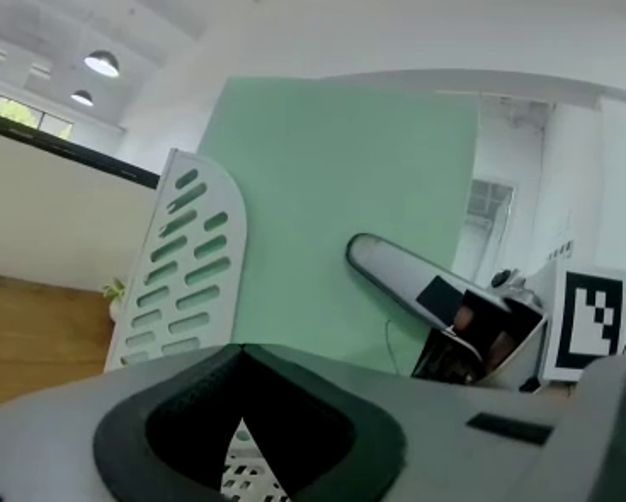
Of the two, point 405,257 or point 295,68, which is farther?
point 295,68

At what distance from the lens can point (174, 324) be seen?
0.19 m

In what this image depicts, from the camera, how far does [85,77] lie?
2.85 meters

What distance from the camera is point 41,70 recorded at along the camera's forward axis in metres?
2.25

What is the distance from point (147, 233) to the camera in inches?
7.90

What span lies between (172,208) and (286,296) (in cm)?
12.3

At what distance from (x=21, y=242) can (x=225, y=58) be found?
123.73 inches

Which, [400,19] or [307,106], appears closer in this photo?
[307,106]

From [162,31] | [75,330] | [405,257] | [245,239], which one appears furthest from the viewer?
[162,31]

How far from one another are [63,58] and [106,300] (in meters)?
5.45

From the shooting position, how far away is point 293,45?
1.86 metres

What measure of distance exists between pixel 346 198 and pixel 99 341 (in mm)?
406

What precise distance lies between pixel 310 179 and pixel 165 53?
15.590ft

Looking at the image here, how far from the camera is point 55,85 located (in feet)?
8.78

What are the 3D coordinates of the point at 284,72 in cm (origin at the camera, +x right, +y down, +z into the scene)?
(-16.6, -150.8, 187.5)

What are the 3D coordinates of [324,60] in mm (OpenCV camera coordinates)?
(158, -1424, 1674)

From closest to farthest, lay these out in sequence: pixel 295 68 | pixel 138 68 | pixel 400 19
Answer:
pixel 400 19 < pixel 295 68 < pixel 138 68

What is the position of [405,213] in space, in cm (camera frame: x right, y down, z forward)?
(6.6, -2.5, 18.4)

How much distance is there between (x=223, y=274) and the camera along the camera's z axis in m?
0.18

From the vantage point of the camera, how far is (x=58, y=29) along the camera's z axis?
179.9 centimetres

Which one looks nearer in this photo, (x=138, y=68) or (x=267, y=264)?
(x=267, y=264)

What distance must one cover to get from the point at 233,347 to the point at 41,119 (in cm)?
634.2

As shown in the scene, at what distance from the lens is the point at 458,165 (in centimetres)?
18.2
